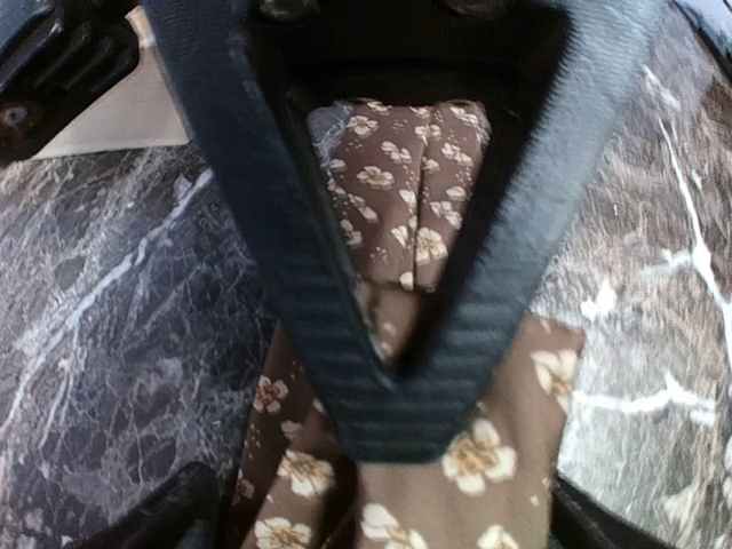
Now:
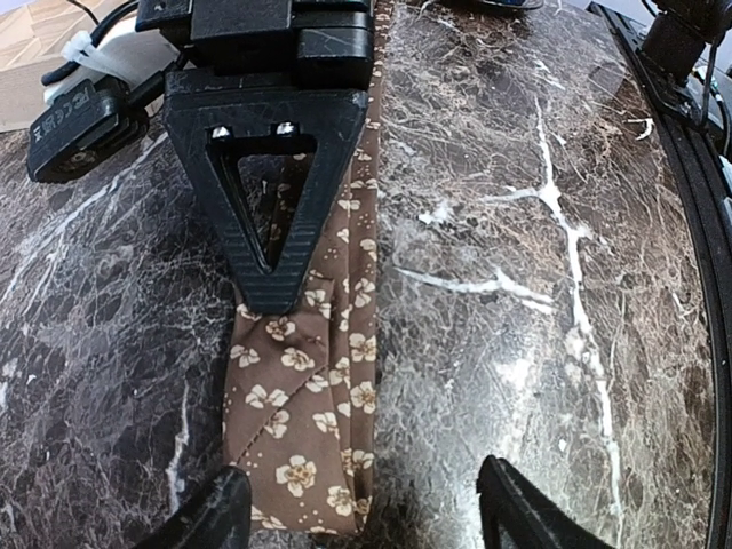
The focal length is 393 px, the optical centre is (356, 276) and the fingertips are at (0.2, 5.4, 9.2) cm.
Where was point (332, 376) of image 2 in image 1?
out of view
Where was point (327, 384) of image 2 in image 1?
out of view
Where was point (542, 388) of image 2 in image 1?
[703, 517]
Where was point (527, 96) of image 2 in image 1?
[651, 117]
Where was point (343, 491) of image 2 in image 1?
out of view
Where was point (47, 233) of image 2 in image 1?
[56, 326]
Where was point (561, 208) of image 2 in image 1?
[714, 276]
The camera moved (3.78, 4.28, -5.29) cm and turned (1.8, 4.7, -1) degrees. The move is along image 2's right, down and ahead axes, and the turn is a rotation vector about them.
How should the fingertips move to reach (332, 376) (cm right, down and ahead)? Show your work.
Same point in image 1: out of view, so can't triangulate
Estimated depth ≈ 12.5 cm
Right of the camera = (x − centre x) × depth ÷ focal length = (332 − 356) × 12.5 ÷ 393 = -0.8 cm
Down from the camera = (y − centre y) × depth ÷ focal length = (376 − 276) × 12.5 ÷ 393 = 3.2 cm
Offset = (right, down, depth) − fingertips = (-0.8, 3.2, 12.5) − (0.2, 5.4, 9.2) = (-1.0, -2.2, 3.3) cm
Would closing now pinch that exact spot? no
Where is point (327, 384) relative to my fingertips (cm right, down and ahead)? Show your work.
Same point in image 1: out of view, so can't triangulate
Estimated depth ≈ 11.9 cm
Right of the camera = (x − centre x) × depth ÷ focal length = (327 − 356) × 11.9 ÷ 393 = -0.9 cm
Down from the camera = (y − centre y) × depth ÷ focal length = (384 − 276) × 11.9 ÷ 393 = 3.3 cm
Offset = (right, down, depth) − fingertips = (-0.9, 3.3, 11.9) − (0.2, 5.4, 9.2) = (-1.1, -2.1, 2.7) cm
Would closing now pinch that exact spot? no
